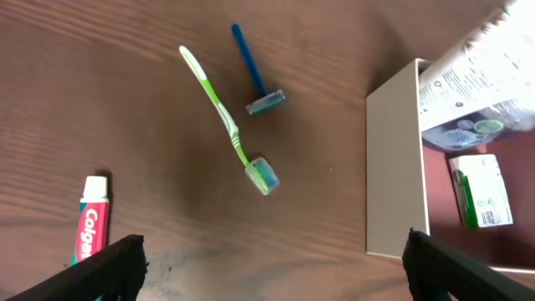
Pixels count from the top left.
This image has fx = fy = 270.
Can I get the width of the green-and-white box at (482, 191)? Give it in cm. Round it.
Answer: 6 centimeters.
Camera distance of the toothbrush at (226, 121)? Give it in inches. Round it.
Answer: 11 inches.
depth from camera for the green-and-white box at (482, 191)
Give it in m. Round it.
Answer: 0.32 meters.
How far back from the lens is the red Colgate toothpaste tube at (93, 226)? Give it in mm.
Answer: 232 millimeters.
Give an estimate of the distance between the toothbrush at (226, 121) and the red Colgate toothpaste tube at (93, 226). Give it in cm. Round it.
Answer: 16 centimeters.
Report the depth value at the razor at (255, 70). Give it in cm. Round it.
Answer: 32 centimeters.
